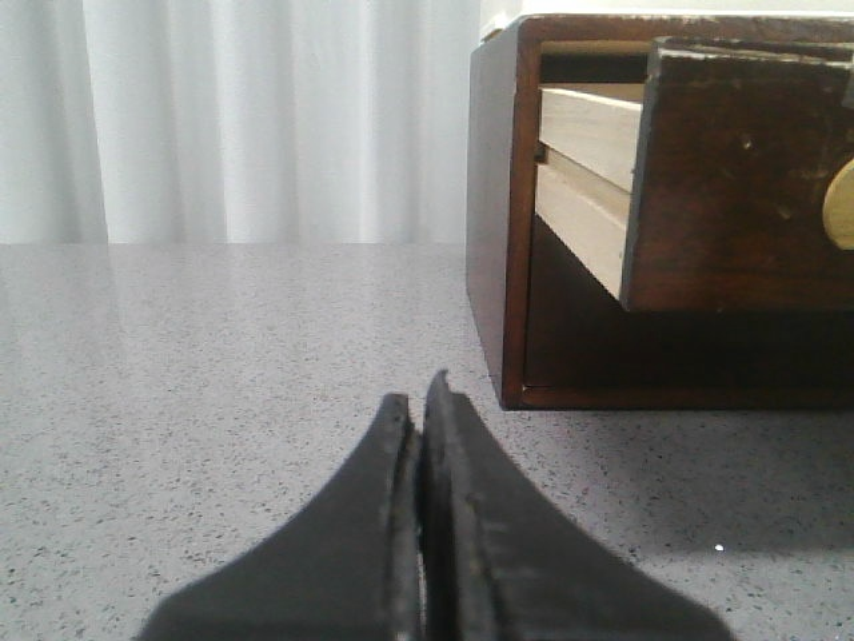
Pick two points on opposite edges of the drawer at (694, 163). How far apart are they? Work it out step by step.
Actual size ≈ 7.9 cm
Endpoints: (694, 39), (694, 310)
Size in pixels = 310 − 39 = 271 px
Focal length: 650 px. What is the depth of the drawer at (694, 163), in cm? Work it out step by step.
Distance = focal length × actual size / size in pixels = 650 × 7.9 / 271 = 18.9 cm
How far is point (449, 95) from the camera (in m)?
0.74
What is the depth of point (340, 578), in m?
0.06
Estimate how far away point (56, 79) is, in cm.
72.4
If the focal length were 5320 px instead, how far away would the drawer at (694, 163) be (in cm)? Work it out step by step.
Distance = focal length × actual size / size in pixels = 5320 × 7.9 / 271 = 155.1 cm
